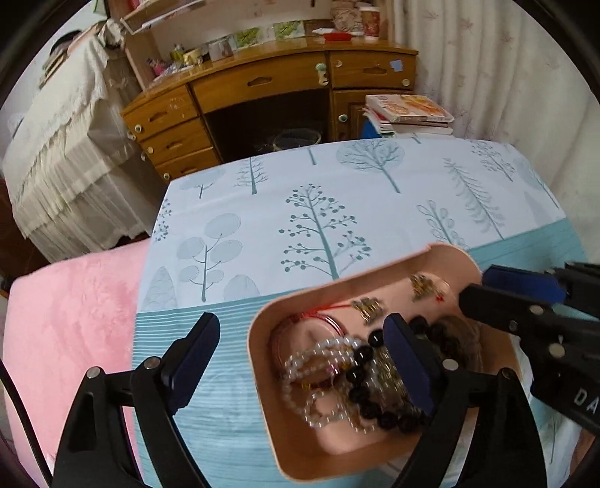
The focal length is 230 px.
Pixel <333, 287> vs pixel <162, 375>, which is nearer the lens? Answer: Pixel <162, 375>
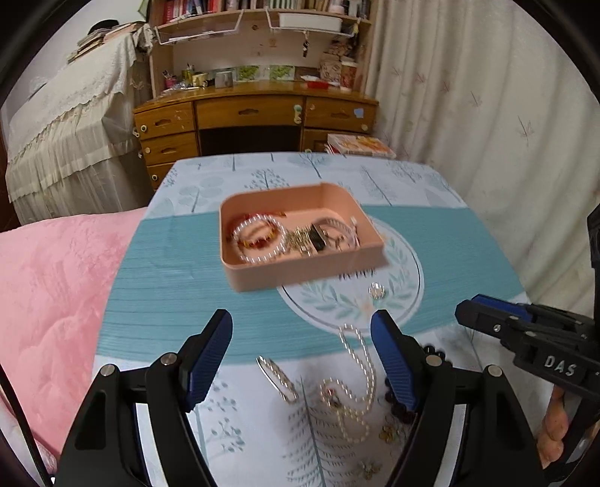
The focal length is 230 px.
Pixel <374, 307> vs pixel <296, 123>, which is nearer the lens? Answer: Pixel <374, 307>
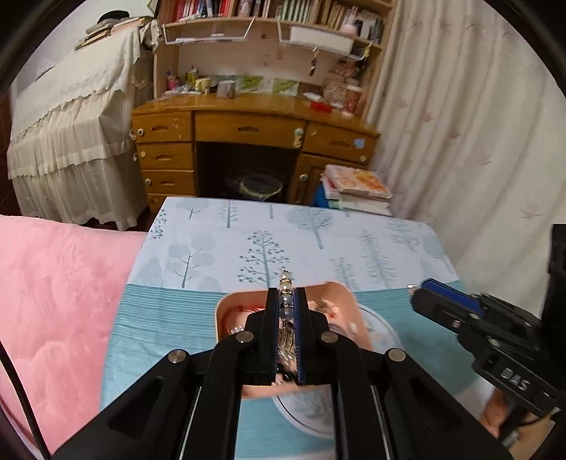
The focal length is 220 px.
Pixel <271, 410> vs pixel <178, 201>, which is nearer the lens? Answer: Pixel <271, 410>
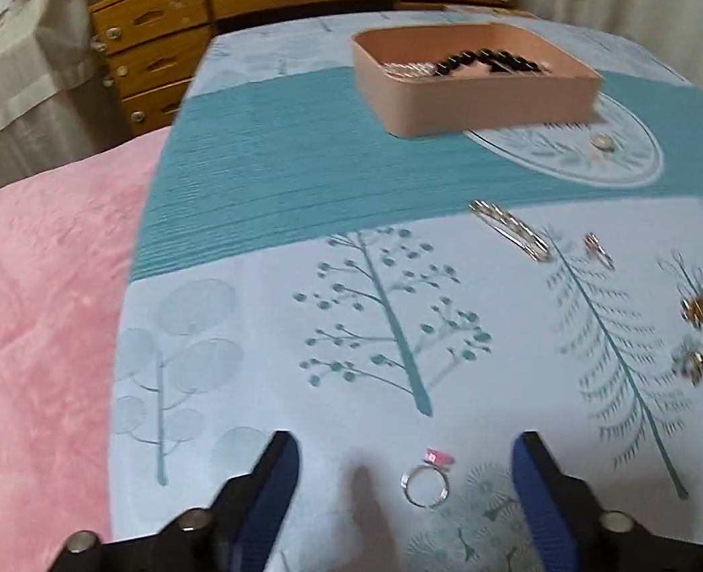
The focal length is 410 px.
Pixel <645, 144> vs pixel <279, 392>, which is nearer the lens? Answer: Pixel <279, 392>
